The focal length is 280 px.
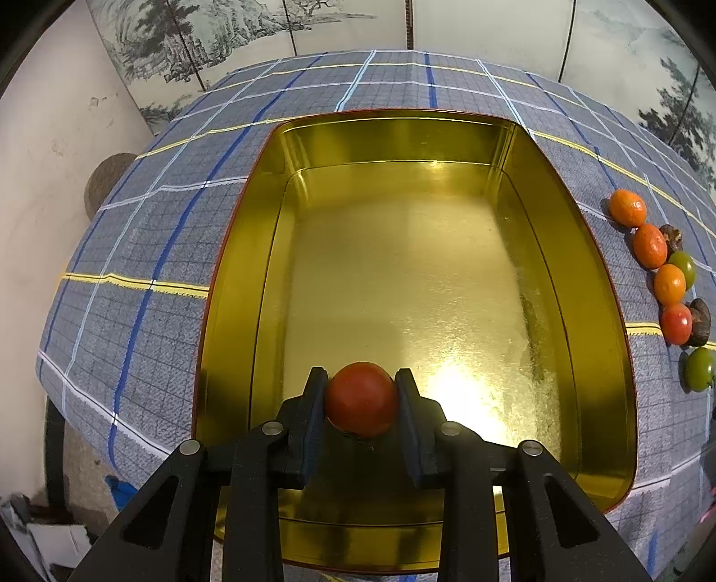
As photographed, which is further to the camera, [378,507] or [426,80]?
[426,80]

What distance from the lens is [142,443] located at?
0.382 ft

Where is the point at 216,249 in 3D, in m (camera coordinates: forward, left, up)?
(0.179, 0.101, 0.030)

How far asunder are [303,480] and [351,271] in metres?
0.116

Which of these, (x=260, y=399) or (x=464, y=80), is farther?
(x=464, y=80)

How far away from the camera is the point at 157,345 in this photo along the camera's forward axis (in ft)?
0.487

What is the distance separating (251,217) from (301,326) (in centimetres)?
6.5

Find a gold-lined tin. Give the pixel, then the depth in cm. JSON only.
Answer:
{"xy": [403, 138], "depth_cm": 17.8}

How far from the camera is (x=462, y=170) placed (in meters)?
0.190

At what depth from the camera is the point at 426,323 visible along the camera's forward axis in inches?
5.50

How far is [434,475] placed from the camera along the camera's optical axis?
5.8 centimetres

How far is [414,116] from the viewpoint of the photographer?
0.161m

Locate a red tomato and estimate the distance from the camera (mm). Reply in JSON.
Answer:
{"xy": [362, 398], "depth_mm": 96}

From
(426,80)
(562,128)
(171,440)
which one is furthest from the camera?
(426,80)

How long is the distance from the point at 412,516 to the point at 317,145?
0.234 metres

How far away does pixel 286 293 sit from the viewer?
0.508ft

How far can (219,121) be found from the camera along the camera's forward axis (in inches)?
11.56

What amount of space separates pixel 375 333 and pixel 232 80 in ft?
1.968

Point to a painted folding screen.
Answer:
(222, 38)

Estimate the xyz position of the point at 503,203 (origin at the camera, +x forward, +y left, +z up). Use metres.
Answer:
(0.173, -0.104, 0.064)
